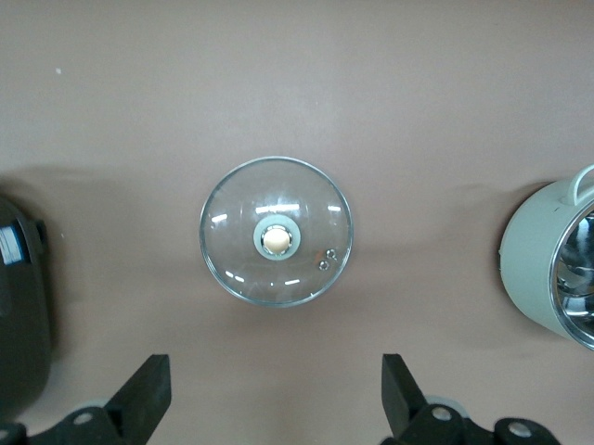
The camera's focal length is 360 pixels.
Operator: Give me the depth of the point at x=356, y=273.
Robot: The point at x=356, y=273 sits about 23.0 inches away.
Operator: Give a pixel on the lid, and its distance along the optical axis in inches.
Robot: x=277, y=231, 20.7 inches
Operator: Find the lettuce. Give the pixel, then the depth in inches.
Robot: I can't find the lettuce in this picture.
